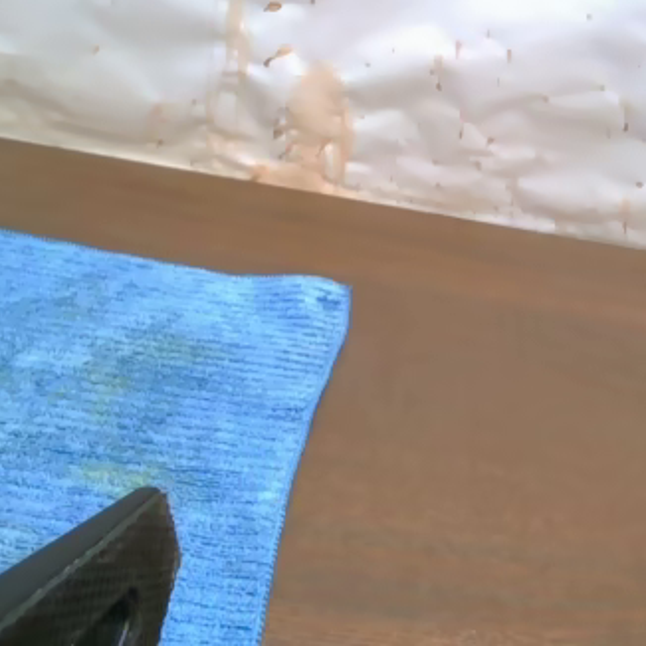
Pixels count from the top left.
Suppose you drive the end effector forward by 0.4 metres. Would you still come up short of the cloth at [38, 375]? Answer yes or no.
No.

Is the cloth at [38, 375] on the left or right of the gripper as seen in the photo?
Left, that's it.

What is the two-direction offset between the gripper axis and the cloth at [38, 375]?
You'd move 0.218 metres left and 0.122 metres down.

